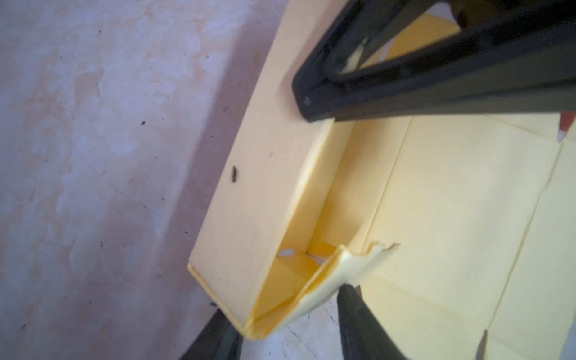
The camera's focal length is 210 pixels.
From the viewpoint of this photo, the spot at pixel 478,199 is six inches away.
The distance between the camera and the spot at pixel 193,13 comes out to nine inches.
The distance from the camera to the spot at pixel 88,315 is seven inches.
